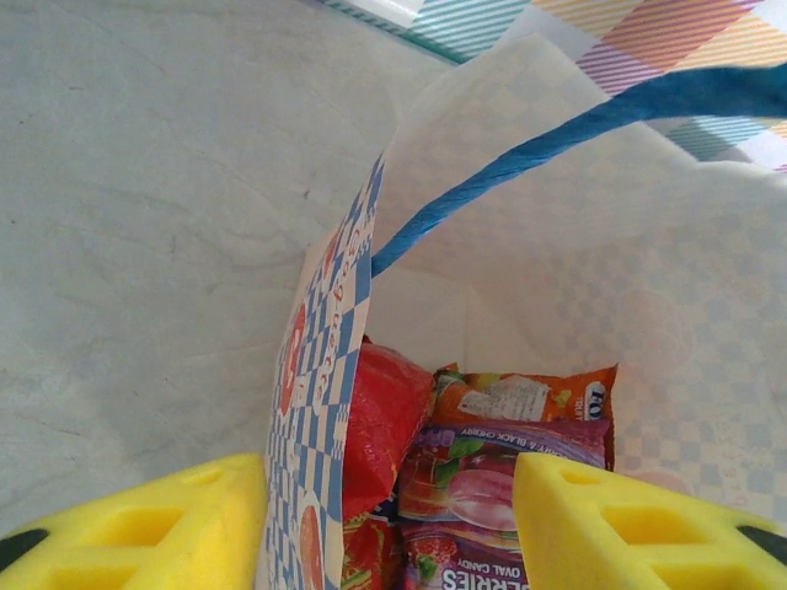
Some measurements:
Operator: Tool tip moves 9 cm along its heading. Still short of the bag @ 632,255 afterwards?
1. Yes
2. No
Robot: 1. Yes
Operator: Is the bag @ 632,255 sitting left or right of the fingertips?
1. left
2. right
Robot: 2. right
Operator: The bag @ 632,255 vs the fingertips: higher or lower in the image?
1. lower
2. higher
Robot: 2. higher
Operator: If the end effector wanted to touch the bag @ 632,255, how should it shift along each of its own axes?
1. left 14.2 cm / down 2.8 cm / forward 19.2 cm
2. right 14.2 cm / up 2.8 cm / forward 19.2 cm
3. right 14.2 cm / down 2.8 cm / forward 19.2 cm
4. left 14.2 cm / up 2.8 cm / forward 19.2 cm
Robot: 3. right 14.2 cm / down 2.8 cm / forward 19.2 cm
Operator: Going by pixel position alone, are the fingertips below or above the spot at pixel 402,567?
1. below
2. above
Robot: 2. above
